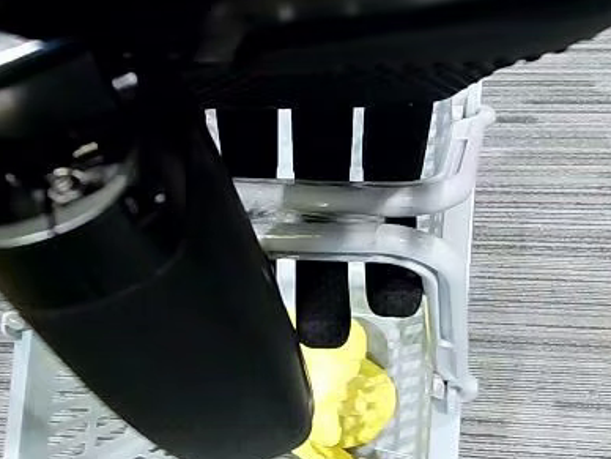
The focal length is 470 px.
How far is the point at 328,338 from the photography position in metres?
0.14

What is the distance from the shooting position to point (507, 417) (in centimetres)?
58.2

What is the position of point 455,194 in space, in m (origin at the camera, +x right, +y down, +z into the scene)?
(0.037, -0.008, 0.118)

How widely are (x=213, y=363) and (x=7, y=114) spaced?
46mm

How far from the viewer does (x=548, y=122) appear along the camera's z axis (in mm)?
777

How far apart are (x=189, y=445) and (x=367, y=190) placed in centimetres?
6.6

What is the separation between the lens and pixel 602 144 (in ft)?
2.46

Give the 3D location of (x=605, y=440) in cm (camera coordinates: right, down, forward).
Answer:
(35.5, 25.0, 56.6)

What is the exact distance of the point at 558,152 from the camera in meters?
0.75

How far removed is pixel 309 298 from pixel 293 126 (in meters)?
0.05

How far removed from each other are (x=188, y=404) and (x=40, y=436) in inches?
11.55

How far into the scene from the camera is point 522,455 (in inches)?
22.16

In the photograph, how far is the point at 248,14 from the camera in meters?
0.05

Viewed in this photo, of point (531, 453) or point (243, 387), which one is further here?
point (531, 453)

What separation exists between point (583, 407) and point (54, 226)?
67.9 cm

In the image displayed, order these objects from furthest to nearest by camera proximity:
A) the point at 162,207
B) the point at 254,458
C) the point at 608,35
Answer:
1. the point at 608,35
2. the point at 254,458
3. the point at 162,207

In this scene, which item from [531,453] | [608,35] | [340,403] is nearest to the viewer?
[340,403]

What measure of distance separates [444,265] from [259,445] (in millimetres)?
62

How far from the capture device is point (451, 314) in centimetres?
13.9

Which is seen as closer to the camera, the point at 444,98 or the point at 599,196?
the point at 444,98

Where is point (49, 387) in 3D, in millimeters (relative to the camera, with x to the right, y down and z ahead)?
(-172, 106, 308)

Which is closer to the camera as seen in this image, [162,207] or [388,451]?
[162,207]

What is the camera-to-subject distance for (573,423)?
576 millimetres
